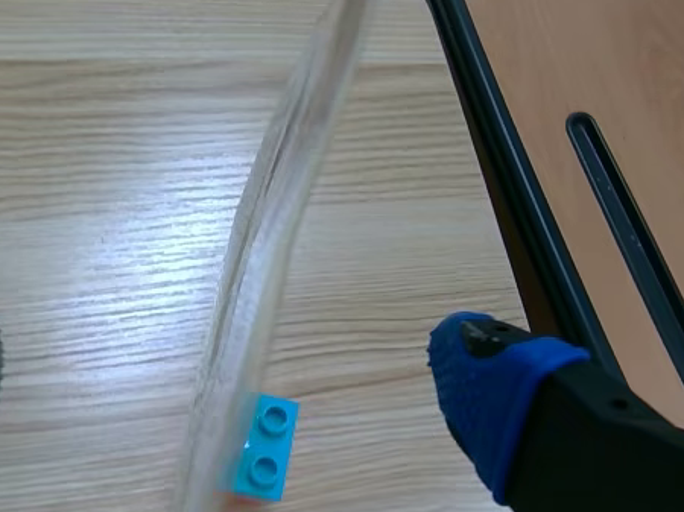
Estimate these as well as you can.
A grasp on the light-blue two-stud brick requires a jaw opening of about 0.6 inches.
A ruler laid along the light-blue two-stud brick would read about 1.2 inches.
